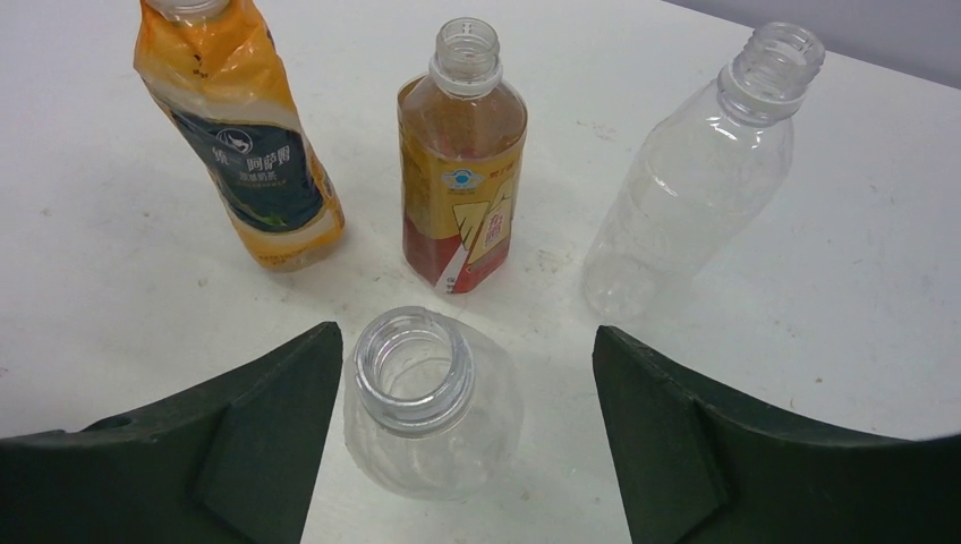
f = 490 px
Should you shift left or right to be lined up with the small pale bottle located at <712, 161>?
In the photo, the small pale bottle located at <712, 161> is found to the right of the gripper.

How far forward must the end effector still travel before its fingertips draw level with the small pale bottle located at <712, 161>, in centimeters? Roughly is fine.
The forward distance from the fingertips along the tool axis to the small pale bottle located at <712, 161> is 8 centimetres.

